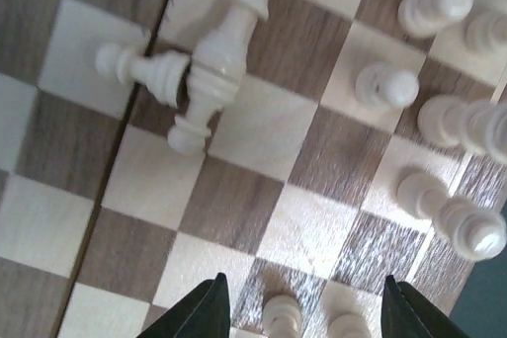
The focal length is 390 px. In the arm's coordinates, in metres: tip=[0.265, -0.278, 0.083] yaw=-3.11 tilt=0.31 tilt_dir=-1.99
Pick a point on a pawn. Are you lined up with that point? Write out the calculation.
Pawn: pixel (429, 8)
Where the gripper would land: (290, 232)
Offset right in the image ≈ 0.040 m
Offset up in the image ≈ 0.076 m
Image right, in the arm's axes = (cos(yaw), sin(yaw)) = (cos(-3.11), sin(-3.11)) = (-1.000, -0.032)
Image up, in the arm's axes = (-sin(yaw), cos(yaw)) = (0.032, -1.000)
Move = offset right * image right + offset up * image up = 0.040 * (-1.000, -0.032) + 0.076 * (0.032, -1.000) = (-0.038, -0.077) m
Target = tip + move = (0.265, -0.278) + (-0.038, -0.077) = (0.227, -0.355) m
Length of the move = sqrt((-0.038)^2 + (-0.077)^2) = 0.086 m
Lined up (within 0.02 m)? 0.086 >= 0.02, so no
